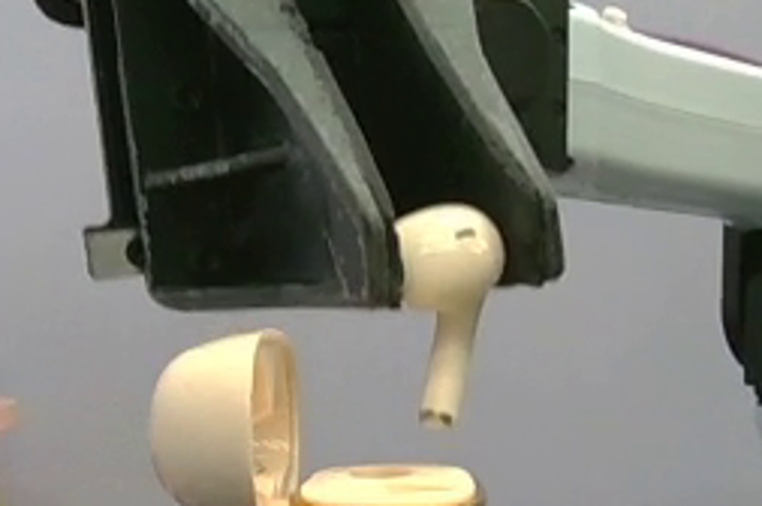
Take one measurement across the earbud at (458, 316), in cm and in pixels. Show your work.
Real size ≈ 2.6 cm
Edges: (445, 205), (466, 381)
Size in pixels = sqrt((466 - 445)^2 + (381 - 205)^2) = 177 px
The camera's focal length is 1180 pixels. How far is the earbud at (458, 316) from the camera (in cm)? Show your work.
Distance from the camera = focal length * real size / size in pixels = 1180 * 2.6 / 177 = 17.3 cm
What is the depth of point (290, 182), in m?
0.189
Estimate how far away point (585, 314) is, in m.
0.828
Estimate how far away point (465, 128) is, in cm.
17.9
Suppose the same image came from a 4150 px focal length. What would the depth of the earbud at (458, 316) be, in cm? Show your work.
Distance from the camera = focal length * real size / size in pixels = 4150 * 2.6 / 177 = 61.0 cm
